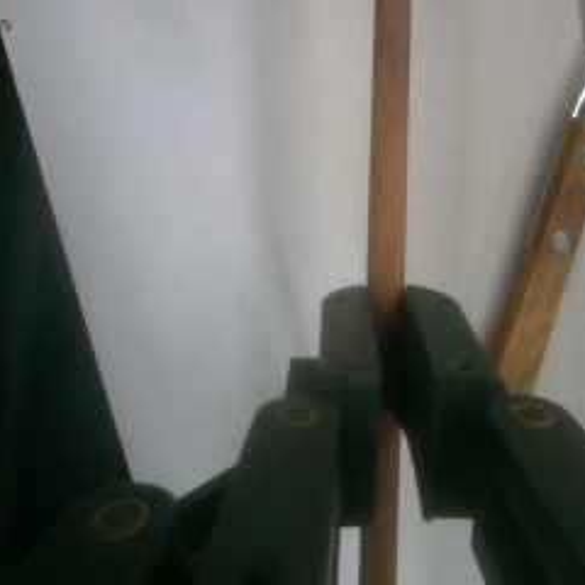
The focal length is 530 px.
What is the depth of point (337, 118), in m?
0.155
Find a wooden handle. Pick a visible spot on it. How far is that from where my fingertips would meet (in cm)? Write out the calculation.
Where the fingertips would meet: pixel (380, 323), depth ≈ 11.2 cm
Wooden handle: pixel (544, 264), depth ≈ 15.5 cm
Forward = object depth - fingertip depth = 15.5 - 11.2 = 4.3 cm
Right of the fingertips ≈ 5.2 cm
Down from the fingertips ≈ -1.5 cm
Total distance = √(forward² + right² + down²) = √(4.3² + 5.2² + (-1.5)²) = 6.9 cm
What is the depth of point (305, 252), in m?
0.155
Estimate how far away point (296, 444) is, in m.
0.061
